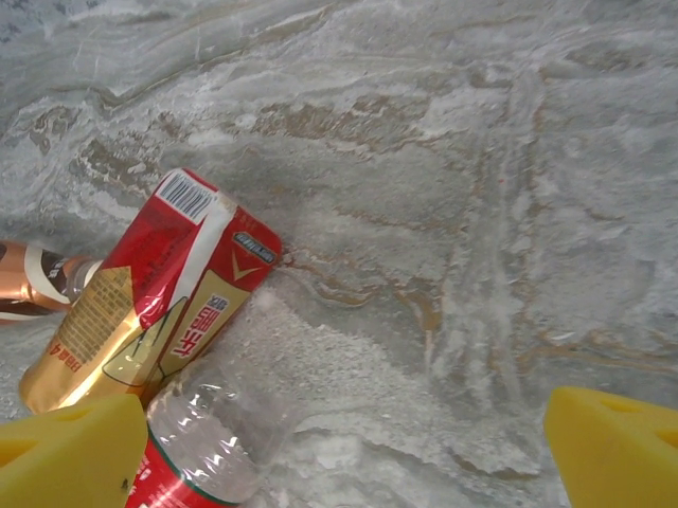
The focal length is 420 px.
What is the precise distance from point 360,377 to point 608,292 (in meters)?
0.129

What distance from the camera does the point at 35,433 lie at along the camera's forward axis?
7.3cm

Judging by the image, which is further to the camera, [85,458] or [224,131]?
[224,131]

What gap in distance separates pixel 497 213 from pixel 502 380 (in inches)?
3.46

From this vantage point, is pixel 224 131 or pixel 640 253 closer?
pixel 640 253

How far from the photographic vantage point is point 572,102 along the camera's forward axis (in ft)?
0.765

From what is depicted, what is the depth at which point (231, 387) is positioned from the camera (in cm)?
19.1

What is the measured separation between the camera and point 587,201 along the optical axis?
0.701ft

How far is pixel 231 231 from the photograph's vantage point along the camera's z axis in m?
0.205

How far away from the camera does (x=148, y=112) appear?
33.0 cm

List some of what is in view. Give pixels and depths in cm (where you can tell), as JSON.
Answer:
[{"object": "clear bottle", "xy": [207, 424]}, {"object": "red-and-gold bottle", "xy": [160, 291], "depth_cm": 19.6}]

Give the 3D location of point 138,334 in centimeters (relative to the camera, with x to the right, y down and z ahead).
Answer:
(-9.6, 3.8, 19.5)

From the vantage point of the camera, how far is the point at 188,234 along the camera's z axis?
0.199m

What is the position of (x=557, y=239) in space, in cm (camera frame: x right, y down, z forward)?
(11.2, -0.8, 21.2)

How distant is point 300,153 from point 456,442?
19.4 centimetres

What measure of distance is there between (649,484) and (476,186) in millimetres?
188

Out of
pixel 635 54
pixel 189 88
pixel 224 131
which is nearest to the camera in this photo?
pixel 635 54

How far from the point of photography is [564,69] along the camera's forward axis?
241mm
